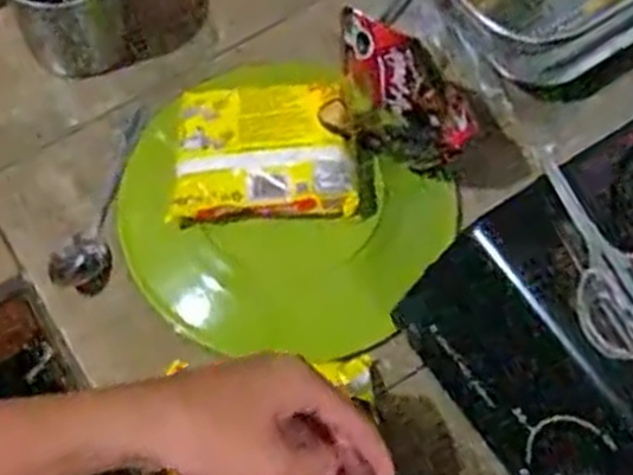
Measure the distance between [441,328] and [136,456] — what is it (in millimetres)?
214

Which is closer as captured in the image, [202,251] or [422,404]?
[422,404]

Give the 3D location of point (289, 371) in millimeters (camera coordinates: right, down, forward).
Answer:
(-14, 69, 475)

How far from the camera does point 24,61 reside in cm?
73.6

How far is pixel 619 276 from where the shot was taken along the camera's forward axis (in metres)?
0.524

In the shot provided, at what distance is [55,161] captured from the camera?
707 mm

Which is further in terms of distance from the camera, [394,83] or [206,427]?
[394,83]

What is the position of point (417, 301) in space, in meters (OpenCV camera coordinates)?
(0.063, 0.039, 0.577)

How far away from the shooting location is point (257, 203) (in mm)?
620

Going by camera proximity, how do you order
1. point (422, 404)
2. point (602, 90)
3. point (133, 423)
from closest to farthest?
point (133, 423), point (422, 404), point (602, 90)

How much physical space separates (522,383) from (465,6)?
0.306 metres

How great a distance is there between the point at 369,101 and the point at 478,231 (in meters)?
0.175

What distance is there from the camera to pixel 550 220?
0.545 m

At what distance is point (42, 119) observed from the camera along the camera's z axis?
0.715 metres

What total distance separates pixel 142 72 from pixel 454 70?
0.254 m

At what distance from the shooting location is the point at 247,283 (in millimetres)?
756

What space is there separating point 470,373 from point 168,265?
25.7cm

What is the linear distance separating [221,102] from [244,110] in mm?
21

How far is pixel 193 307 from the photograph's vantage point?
75.3 cm

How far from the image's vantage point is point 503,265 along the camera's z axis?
1.804 ft

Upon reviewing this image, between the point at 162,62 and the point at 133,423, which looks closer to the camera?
the point at 133,423

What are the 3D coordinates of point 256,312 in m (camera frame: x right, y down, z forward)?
(-0.051, 0.062, 0.768)

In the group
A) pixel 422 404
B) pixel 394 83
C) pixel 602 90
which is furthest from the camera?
pixel 602 90
